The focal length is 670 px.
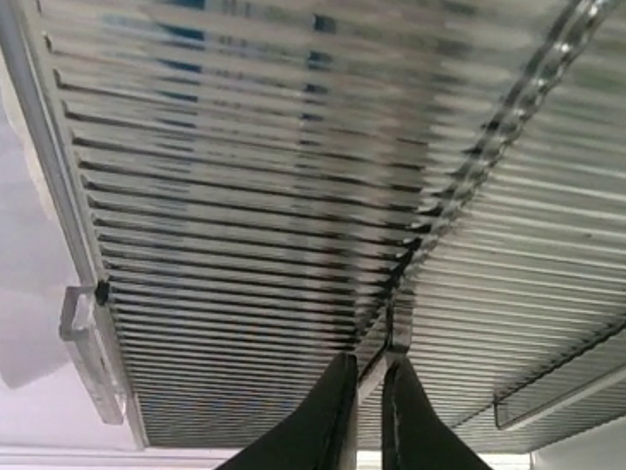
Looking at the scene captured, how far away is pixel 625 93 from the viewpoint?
0.07 meters

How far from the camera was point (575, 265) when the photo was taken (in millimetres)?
115

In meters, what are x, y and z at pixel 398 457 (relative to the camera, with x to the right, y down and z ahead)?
(0.011, 0.030, 0.088)

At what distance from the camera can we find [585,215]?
10.0 cm

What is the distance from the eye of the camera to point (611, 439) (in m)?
0.22

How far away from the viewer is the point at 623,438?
0.686 ft

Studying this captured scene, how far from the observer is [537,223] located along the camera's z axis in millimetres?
103

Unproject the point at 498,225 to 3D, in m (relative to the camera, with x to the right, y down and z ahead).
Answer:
(0.029, -0.002, 0.104)

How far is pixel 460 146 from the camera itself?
0.09m

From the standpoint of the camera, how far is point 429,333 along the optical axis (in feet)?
0.47

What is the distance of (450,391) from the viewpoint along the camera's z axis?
0.18 metres

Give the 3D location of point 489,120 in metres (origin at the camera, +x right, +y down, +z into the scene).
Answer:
(0.021, -0.014, 0.081)
